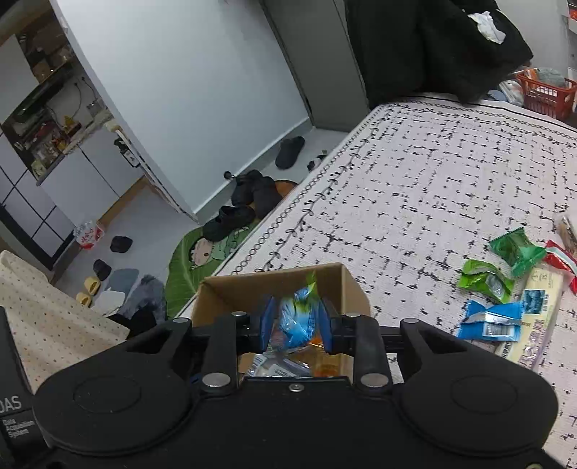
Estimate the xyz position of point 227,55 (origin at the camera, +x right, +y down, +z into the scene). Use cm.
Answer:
(-34.4, -91.1, 108.9)

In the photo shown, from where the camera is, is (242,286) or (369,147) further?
(369,147)

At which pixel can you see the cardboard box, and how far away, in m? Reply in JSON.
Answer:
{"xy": [230, 288], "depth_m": 0.267}

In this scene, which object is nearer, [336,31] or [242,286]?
[242,286]

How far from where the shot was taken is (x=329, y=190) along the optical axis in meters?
0.422

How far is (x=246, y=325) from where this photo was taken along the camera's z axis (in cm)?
9.8

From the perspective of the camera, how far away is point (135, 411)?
4.0 cm

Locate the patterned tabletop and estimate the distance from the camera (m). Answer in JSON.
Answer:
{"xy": [414, 187], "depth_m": 0.355}

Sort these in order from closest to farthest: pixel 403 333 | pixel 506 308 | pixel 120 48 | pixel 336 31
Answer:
pixel 403 333 → pixel 506 308 → pixel 120 48 → pixel 336 31

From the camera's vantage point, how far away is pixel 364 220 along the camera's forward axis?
1.183 feet

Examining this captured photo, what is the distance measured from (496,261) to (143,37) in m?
1.380

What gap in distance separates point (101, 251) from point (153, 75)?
56.07 inches

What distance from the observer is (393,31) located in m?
0.393

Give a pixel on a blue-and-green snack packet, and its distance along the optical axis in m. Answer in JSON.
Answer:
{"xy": [297, 319], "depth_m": 0.132}

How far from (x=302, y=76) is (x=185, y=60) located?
0.680m

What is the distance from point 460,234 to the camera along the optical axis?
0.283m

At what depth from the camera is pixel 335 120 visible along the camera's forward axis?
1.452 meters

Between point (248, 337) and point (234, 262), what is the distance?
31.5cm

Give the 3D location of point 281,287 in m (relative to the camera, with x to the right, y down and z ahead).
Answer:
(-0.014, 0.046, 0.249)

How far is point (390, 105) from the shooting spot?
51.5 centimetres
